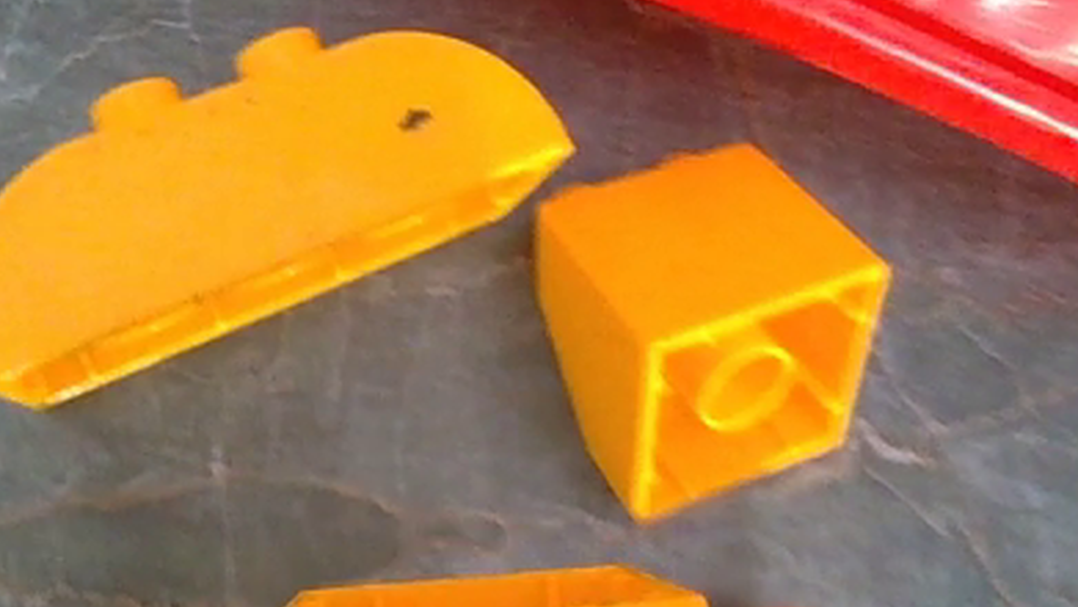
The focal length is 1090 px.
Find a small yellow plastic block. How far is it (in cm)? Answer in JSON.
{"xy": [712, 304], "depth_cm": 12.0}
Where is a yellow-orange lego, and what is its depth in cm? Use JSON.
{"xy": [246, 197], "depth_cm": 10.7}
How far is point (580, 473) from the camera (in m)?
0.14
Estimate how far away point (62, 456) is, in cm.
12.9
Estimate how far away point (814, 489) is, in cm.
15.4
